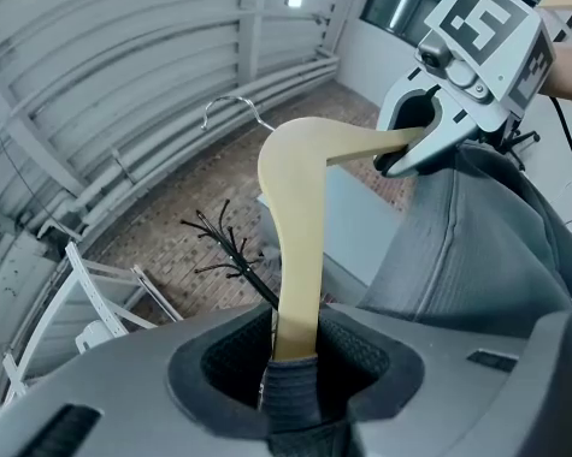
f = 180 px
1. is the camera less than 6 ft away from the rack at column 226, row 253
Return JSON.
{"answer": true}
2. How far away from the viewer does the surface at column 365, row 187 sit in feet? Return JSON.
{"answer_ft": 3.4}
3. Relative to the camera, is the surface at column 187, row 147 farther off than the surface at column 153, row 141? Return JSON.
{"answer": true}
